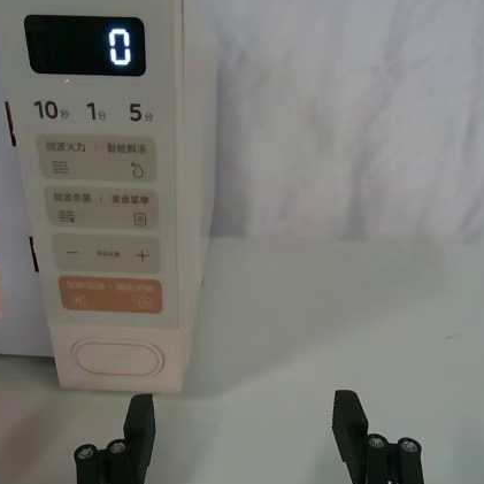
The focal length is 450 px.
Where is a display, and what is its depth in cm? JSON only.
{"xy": [85, 46], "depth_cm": 20.0}
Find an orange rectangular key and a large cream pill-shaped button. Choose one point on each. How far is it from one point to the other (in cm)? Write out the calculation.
Orange rectangular key: pixel (110, 293), depth ≈ 25.9 cm
Large cream pill-shaped button: pixel (117, 356), depth ≈ 28.1 cm
Difference in the image plane ≈ 4.1 cm
Depth difference = 28.1 - 25.9 = 2.2 cm
Total distance = √(difference in the image plane² + depth difference²) = √(4.1² + 2.2²) = 4.7 cm
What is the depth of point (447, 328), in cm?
39.2
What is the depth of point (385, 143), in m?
0.569
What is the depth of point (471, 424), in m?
0.295
